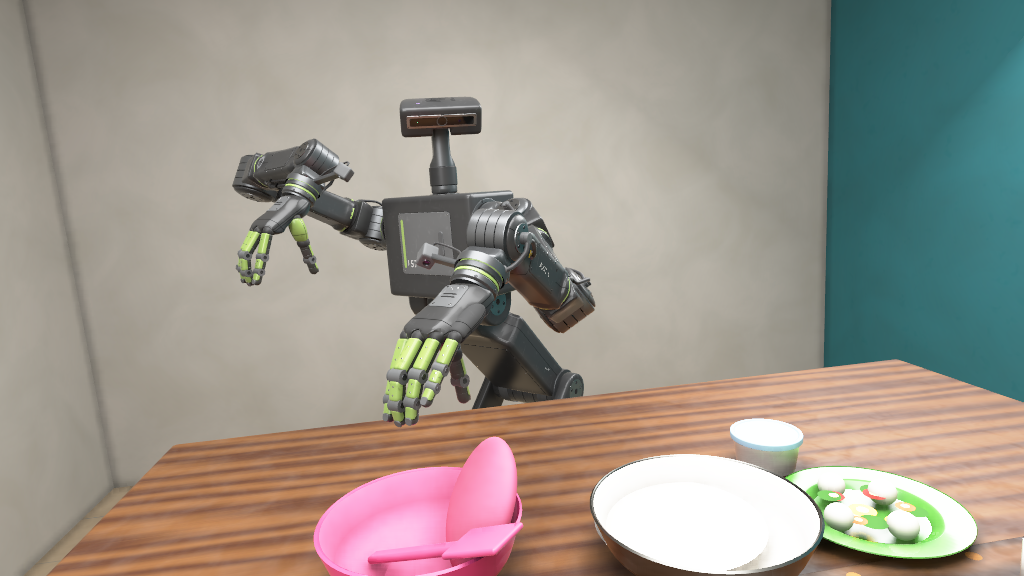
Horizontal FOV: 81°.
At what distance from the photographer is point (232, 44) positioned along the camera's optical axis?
2.447 m

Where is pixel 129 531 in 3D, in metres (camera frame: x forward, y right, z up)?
(0.861, -0.551, -0.351)

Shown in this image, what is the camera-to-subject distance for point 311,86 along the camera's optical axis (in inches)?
99.09

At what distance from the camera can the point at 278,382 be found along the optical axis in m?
2.684

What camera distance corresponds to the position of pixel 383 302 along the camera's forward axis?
2702mm

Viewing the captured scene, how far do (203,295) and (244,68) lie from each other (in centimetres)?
97.2

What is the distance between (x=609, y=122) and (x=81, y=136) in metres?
2.214

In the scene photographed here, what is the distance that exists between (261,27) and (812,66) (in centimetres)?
249.1

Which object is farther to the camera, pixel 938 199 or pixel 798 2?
pixel 798 2

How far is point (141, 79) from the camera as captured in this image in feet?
7.923

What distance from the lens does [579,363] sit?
289.1cm

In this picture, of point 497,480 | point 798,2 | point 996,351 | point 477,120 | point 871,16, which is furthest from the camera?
point 798,2

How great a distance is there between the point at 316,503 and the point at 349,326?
6.063ft

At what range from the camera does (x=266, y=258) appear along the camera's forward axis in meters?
1.012

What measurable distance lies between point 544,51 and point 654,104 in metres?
0.562

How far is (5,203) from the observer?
211.5cm

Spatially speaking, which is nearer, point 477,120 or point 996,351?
point 477,120

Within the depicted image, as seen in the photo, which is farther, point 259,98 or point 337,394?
point 337,394

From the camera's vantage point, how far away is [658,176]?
2809 mm

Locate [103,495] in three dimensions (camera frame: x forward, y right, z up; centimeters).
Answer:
(255.8, -174.9, -88.9)

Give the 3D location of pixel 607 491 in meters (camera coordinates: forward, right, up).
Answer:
(0.772, 0.124, -0.263)

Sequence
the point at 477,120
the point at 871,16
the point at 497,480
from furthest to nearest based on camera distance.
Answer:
the point at 871,16
the point at 477,120
the point at 497,480

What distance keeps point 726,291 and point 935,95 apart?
1152 mm
